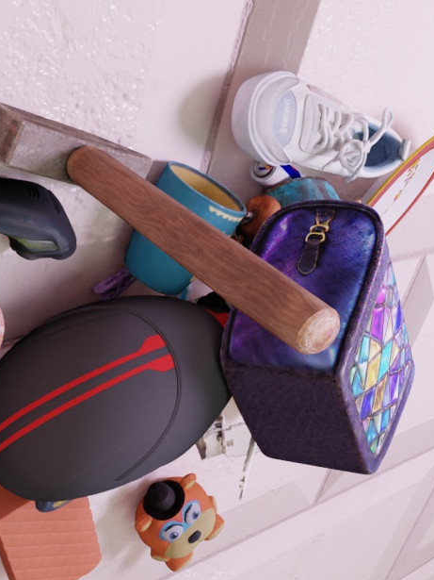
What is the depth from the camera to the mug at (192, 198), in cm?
81.6
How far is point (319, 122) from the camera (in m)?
0.794
